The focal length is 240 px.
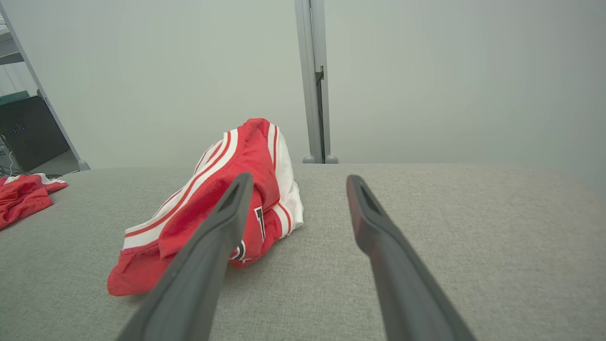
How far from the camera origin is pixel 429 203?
298mm

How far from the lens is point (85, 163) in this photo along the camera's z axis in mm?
945

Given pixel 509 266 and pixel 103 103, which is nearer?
pixel 509 266

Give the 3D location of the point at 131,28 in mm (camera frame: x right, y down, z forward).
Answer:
(-483, -398, 640)

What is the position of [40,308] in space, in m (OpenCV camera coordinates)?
(-0.258, 0.136, 0.214)

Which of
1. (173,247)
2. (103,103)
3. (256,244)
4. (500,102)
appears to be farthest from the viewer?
(103,103)

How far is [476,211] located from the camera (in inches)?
10.88

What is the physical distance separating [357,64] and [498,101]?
14.12 inches

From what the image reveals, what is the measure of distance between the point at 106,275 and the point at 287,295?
19.8 cm

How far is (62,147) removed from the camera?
5.670ft

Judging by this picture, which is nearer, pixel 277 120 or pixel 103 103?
pixel 277 120

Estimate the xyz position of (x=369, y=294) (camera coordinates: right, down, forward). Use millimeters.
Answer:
(55, 105, 200)

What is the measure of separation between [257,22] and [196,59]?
205 millimetres

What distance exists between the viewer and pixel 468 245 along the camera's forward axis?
233 millimetres

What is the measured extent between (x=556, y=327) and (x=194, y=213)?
0.285 m

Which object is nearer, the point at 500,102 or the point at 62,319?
the point at 62,319

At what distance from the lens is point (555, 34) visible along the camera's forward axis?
477 millimetres

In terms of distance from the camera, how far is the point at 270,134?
0.299 m

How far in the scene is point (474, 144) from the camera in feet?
2.063

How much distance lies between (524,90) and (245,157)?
0.682 m

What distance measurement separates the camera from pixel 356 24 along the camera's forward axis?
54.4cm

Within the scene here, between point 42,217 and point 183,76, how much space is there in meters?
0.482

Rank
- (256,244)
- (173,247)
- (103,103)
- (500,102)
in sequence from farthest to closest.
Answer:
(103,103), (500,102), (256,244), (173,247)
